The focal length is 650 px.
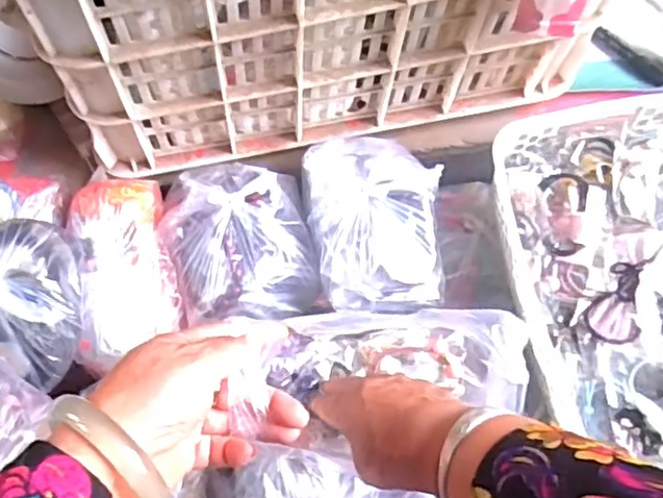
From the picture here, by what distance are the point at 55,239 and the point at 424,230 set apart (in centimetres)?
32.3

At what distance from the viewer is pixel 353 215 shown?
57.0 cm

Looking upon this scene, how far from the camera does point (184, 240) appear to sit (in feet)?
1.903

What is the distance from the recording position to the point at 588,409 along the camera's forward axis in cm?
54.3

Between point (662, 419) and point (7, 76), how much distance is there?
0.661 meters

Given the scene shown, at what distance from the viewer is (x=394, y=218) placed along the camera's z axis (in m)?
0.583

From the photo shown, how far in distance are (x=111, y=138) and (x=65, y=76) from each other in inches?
4.19

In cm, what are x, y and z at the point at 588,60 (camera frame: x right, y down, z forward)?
(26.5, -19.7, 72.7)

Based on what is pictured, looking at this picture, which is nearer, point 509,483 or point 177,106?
point 509,483

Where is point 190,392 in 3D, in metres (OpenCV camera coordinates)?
(-0.067, 0.068, 0.303)

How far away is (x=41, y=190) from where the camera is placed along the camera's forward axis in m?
0.591

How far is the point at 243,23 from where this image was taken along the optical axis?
481 mm

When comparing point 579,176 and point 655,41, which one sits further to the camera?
point 655,41

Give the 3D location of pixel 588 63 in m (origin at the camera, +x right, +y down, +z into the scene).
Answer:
(0.265, -0.195, 0.727)

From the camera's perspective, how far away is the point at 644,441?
20.84 inches

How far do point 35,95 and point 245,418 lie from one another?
0.463 meters

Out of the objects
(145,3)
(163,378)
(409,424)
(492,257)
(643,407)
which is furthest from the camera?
(492,257)

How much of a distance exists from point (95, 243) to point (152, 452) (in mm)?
331

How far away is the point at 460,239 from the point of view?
0.651 meters

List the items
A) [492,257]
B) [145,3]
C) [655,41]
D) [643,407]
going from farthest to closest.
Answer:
[655,41], [492,257], [643,407], [145,3]

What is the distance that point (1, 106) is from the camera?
2.066ft

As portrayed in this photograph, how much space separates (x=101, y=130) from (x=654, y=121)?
483 millimetres

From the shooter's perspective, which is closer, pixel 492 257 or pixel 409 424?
pixel 409 424
